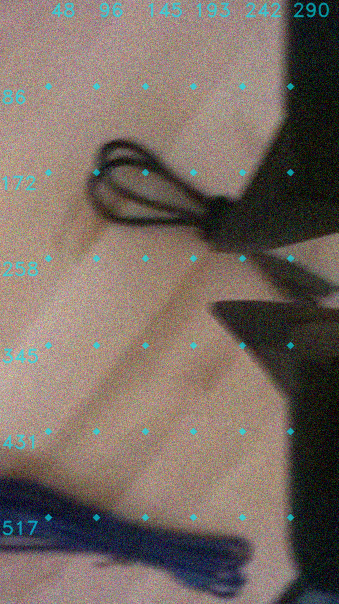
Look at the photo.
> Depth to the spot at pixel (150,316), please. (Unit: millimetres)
146 millimeters
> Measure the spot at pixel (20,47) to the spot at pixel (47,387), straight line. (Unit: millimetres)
137 millimeters
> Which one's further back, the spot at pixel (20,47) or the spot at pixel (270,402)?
the spot at pixel (270,402)
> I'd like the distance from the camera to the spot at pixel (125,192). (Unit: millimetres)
129 millimeters
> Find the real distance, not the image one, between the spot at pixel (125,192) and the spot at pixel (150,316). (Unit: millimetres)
56 millimeters
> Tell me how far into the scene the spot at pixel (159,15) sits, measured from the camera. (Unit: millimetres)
118 millimeters
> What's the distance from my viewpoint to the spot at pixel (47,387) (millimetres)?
143 millimeters
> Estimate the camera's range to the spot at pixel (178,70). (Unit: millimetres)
124 millimeters
